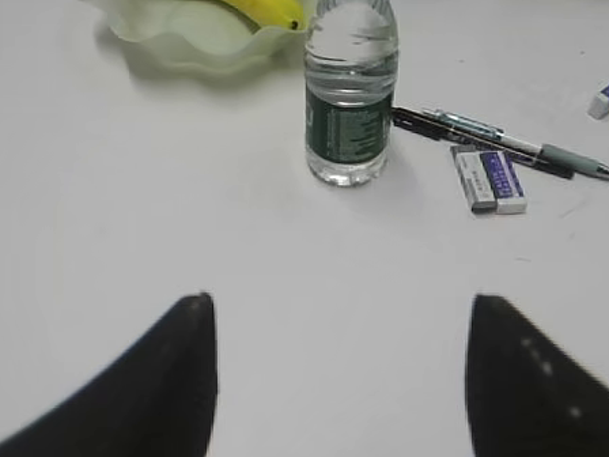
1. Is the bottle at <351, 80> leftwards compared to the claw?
No
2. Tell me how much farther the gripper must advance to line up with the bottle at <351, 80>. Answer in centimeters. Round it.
Around 29 cm
